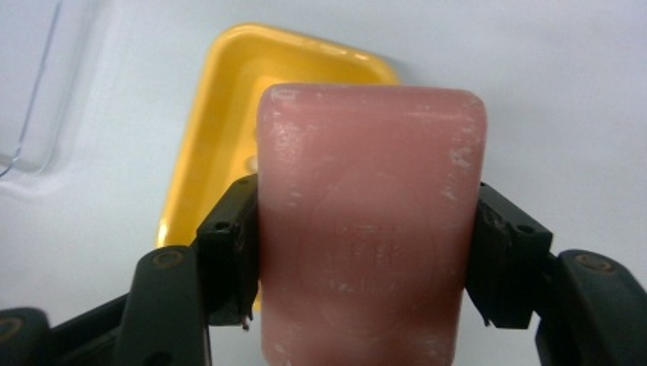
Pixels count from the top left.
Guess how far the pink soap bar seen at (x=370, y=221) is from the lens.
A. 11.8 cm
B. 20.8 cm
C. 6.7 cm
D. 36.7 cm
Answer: C
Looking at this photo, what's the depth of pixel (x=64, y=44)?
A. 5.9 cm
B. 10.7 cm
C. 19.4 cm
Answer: C
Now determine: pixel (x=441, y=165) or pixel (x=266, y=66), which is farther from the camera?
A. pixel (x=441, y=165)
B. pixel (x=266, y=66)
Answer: B
